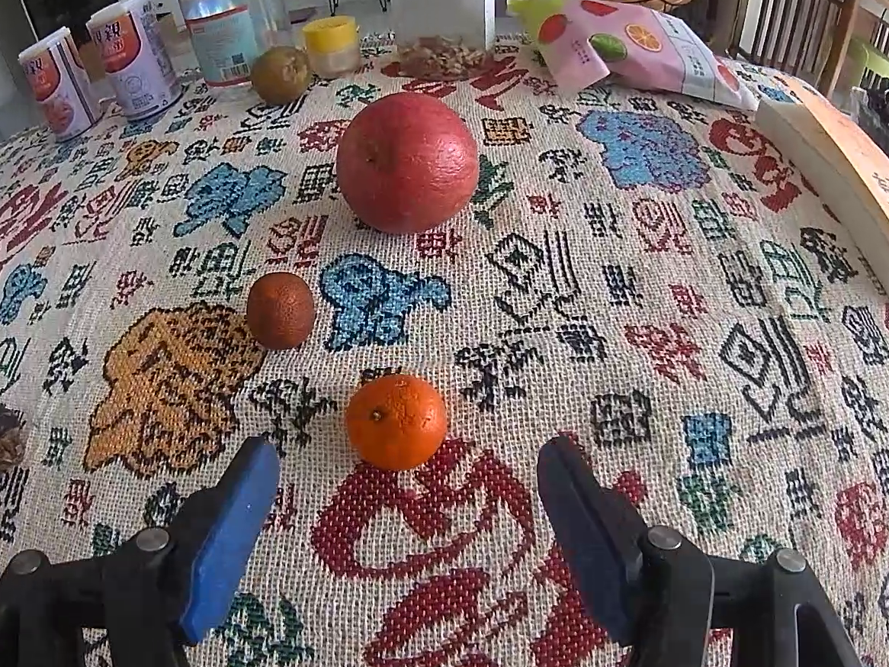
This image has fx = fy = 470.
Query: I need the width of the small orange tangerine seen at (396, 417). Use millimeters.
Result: 35 mm
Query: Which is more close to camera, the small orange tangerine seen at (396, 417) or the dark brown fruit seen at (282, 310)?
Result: the small orange tangerine
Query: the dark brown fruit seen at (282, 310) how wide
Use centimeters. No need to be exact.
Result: 3 cm
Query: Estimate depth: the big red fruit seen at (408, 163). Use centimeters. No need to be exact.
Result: 19 cm
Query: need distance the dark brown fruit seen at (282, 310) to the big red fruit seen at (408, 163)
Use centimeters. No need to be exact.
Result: 8 cm
